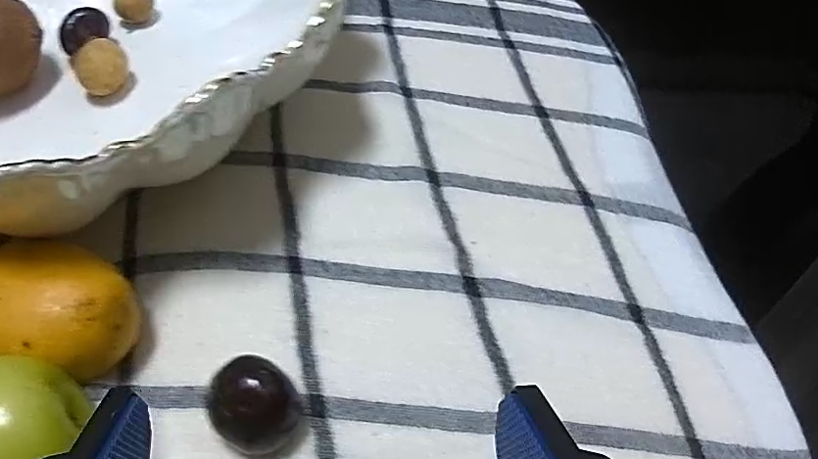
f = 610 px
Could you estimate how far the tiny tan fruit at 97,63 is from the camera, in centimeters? 24.8 cm
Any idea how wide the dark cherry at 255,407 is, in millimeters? 27 mm
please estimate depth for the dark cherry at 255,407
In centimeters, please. 15.9 cm
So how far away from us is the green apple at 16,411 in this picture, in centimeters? 13.5 cm
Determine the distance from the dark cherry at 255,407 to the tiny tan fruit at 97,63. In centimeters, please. 17.2 cm
